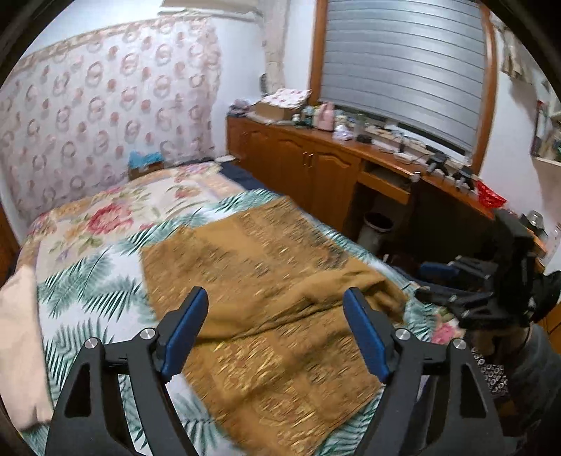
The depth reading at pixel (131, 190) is 1.038 m.
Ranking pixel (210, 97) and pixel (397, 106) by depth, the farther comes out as pixel (210, 97).
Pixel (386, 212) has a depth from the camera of 1.465 m.
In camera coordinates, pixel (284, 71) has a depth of 1.665 m.
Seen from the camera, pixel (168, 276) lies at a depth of 0.275 m.
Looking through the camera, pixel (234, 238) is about 0.357 m away.
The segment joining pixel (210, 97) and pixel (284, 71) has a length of 0.763 m.
